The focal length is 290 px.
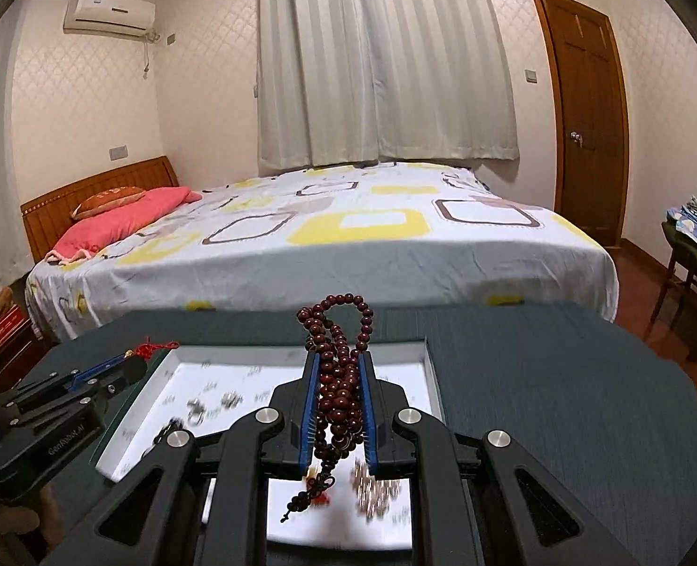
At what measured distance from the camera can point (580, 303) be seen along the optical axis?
415 millimetres

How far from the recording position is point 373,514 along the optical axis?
166 mm

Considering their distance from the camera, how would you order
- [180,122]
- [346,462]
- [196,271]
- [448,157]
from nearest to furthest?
[346,462] < [196,271] < [448,157] < [180,122]

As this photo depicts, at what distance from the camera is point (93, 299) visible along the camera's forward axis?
24.13 inches

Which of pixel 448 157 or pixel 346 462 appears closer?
pixel 346 462

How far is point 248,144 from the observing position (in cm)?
176.6

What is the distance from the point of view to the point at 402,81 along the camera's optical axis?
138.4cm

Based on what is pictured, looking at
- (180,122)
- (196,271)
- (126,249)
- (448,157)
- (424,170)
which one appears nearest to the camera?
(196,271)

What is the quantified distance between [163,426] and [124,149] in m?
2.127

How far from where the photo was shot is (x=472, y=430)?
8.94 inches

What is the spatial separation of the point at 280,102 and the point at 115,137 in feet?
3.942

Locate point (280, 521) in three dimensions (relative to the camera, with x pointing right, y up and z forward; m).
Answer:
(-0.051, -0.183, 0.162)

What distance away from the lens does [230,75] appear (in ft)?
5.001

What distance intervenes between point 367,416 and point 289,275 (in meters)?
0.430

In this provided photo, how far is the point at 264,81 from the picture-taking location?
1.463 m

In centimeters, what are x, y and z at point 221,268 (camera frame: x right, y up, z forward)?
(-24.3, 2.8, 51.9)

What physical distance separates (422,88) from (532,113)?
767 millimetres

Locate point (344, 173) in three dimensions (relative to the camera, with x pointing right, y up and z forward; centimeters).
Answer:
(-1.6, 57.4, 144.7)

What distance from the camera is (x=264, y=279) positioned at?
0.502 meters

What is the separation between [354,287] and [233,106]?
6.193ft

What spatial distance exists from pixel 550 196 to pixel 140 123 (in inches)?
120.04

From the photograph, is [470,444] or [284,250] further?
[284,250]

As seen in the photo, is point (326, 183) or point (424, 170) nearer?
point (326, 183)
